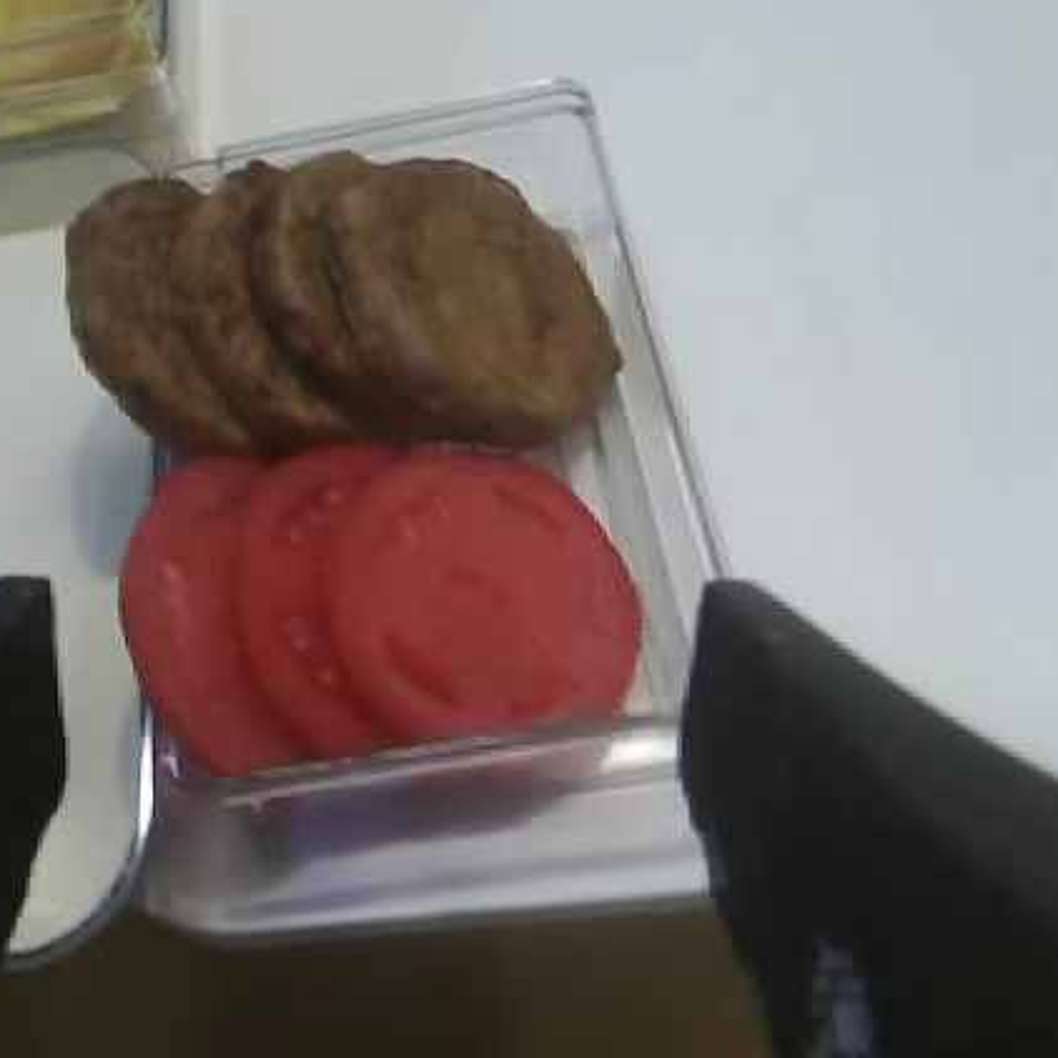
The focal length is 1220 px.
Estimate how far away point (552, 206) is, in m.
0.397
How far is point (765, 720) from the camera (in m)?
0.101
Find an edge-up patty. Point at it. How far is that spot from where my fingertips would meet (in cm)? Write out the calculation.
Where the fingertips would meet: at (373, 669), depth ≈ 12.2 cm
Edge-up patty: at (467, 304), depth ≈ 32.8 cm
Ahead = object depth − fingertip depth = 32.8 − 12.2 = 20.6 cm
Right of the fingertips ≈ 2.4 cm
Down from the fingertips ≈ -5.6 cm
Total distance = √(ahead² + right² + down²) = √(20.6² + 2.4² + (-5.6)²) = 21.5 cm
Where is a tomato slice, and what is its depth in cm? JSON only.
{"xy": [485, 612], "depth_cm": 30.0}
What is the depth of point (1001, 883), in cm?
6.7
